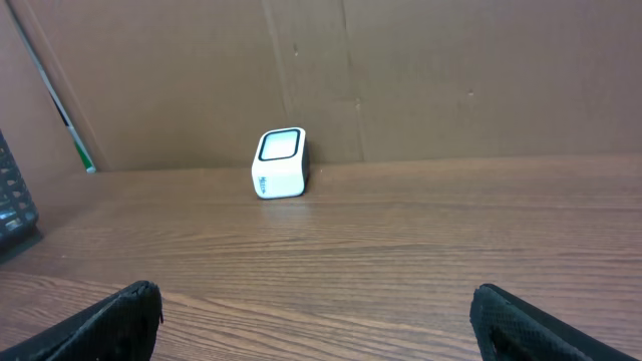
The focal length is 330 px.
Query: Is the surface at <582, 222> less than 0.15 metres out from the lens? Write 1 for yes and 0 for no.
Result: 0
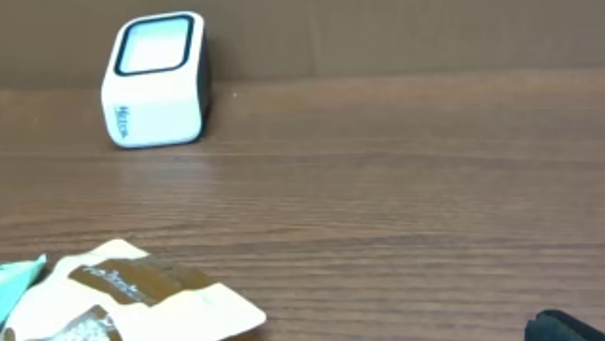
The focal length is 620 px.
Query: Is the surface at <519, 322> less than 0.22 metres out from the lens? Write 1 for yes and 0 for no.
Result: 0
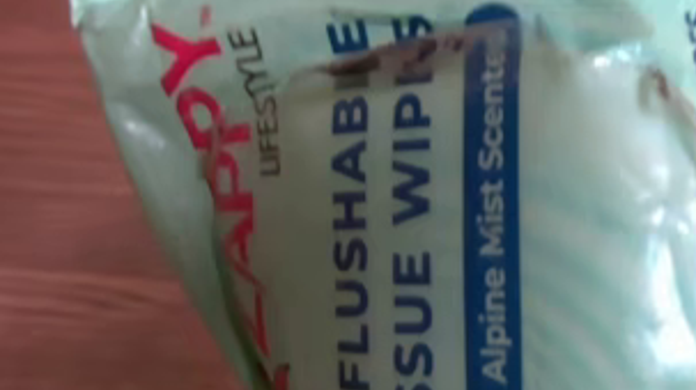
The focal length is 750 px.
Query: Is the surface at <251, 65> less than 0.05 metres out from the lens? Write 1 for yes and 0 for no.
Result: 0
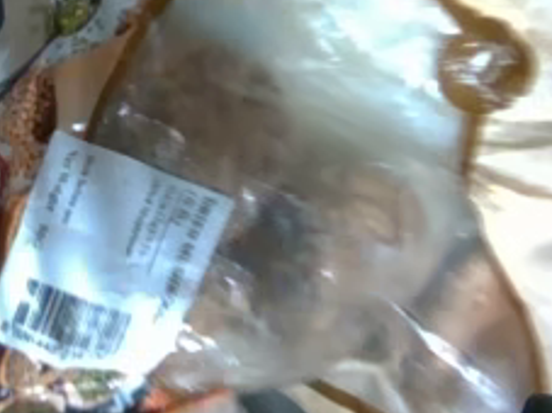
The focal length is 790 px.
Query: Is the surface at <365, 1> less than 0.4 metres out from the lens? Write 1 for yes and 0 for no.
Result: 1
